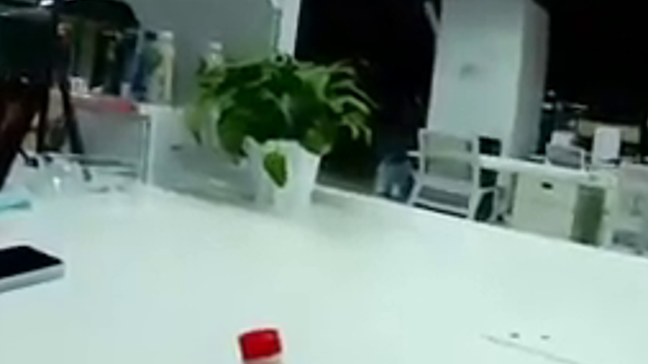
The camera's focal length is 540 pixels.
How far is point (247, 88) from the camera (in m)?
1.024
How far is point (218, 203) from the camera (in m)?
1.049
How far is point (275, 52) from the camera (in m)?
1.366
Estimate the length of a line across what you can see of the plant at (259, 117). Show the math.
True span ≈ 37.5 cm
Opposite edges: (193, 109), (368, 132)
Span in pixels = √((368 - 193)² + (132 - 109)²) = 177 px
